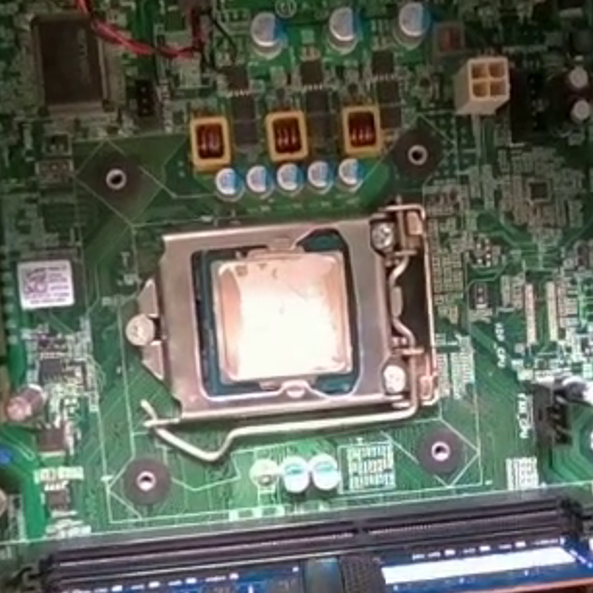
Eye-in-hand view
Suppose a robot drags the motherboard at 192,208 a little to the left. Relative to the image, is that toward the centre or away from the centre?
(1) toward the centre (2) away from the centre
Answer: (2) away from the centre
If the photo were rotated 360 degrees, which side would the motherboard at 192,208 end up on, right or left?
(1) left (2) right
Answer: (1) left
